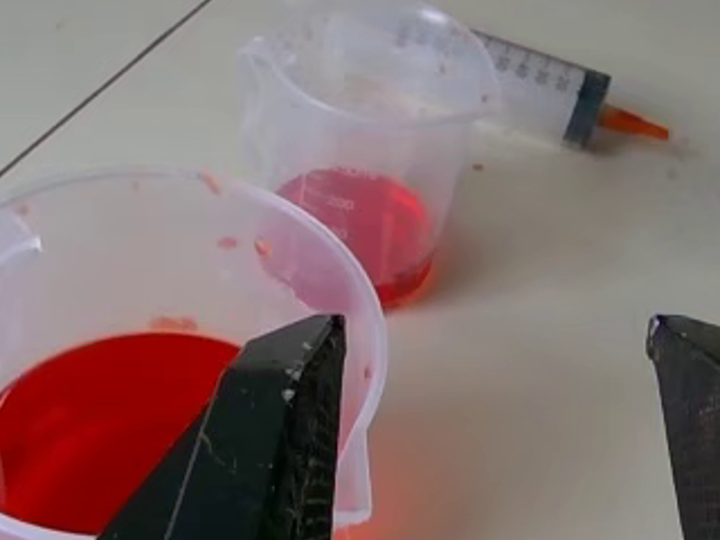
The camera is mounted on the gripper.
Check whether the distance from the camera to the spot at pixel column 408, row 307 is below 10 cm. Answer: no
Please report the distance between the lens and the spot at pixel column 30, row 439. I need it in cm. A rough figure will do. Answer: about 22 cm
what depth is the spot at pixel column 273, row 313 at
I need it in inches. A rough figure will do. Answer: about 9 in
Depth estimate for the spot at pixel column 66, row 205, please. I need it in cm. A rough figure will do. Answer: about 20 cm
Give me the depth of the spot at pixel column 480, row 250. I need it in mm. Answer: about 352 mm
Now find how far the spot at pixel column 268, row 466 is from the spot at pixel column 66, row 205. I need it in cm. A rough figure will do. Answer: about 15 cm
